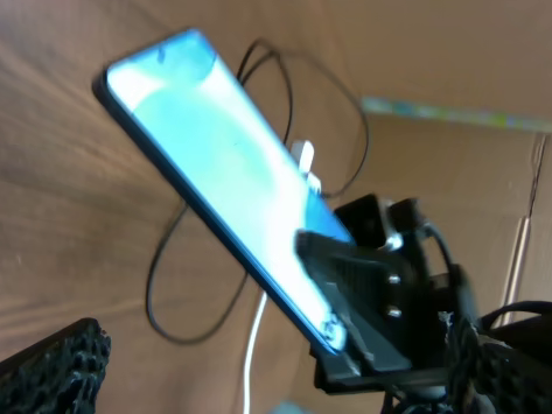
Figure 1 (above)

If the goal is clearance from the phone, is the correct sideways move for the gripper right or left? right
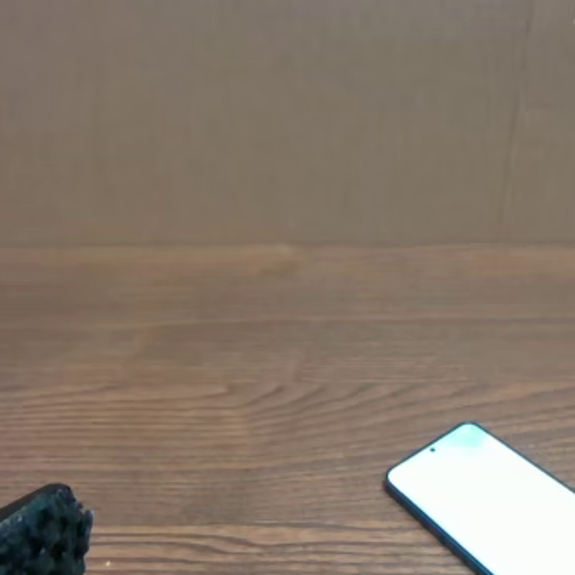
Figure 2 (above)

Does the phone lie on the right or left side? right
